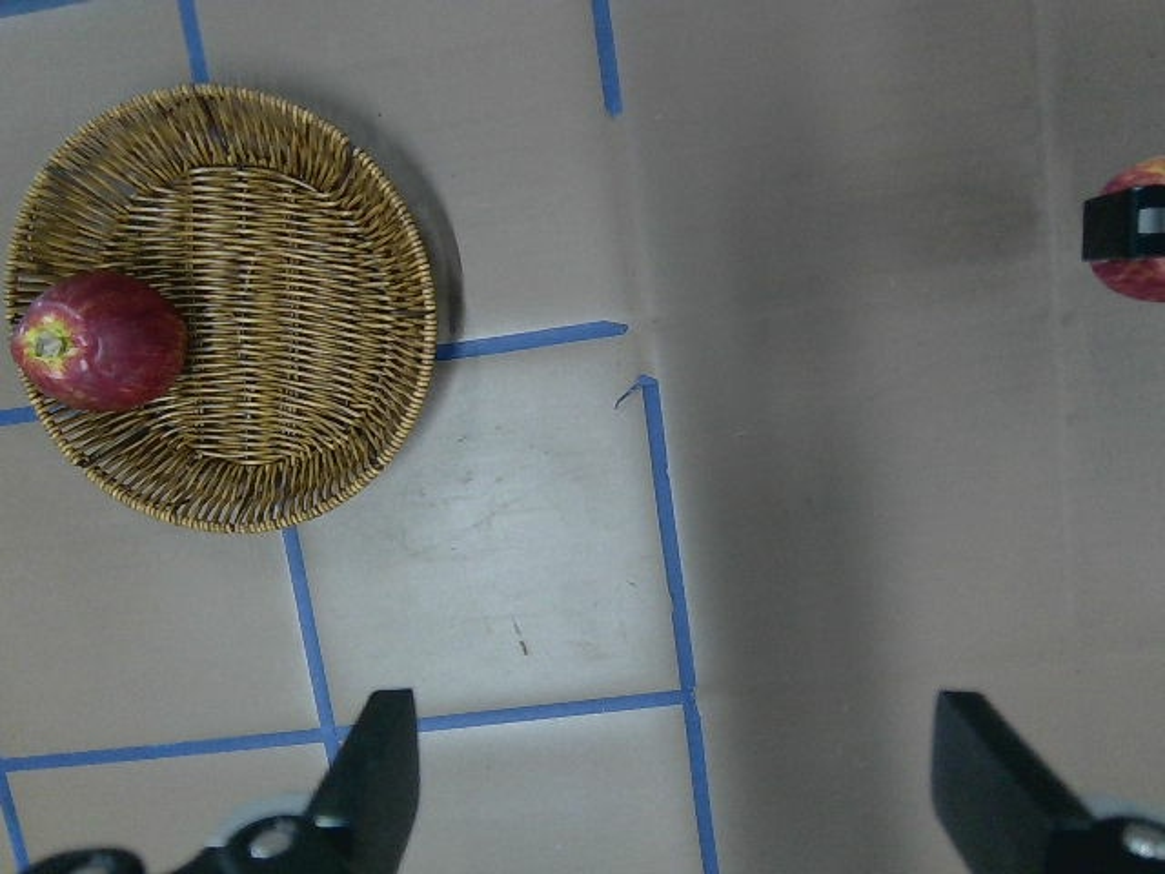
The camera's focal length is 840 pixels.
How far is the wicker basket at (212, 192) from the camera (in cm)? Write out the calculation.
Actual size ≈ 24.8 cm
Edges: (166, 91), (280, 526)
Size in pixels = √((280 - 166)² + (526 - 91)²) = 450 px
Distance = focal length × actual size / size in pixels = 840 × 24.8 / 450 = 46.3 cm
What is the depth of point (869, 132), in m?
0.478
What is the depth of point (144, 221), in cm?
49.0
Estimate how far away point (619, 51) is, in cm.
47.8
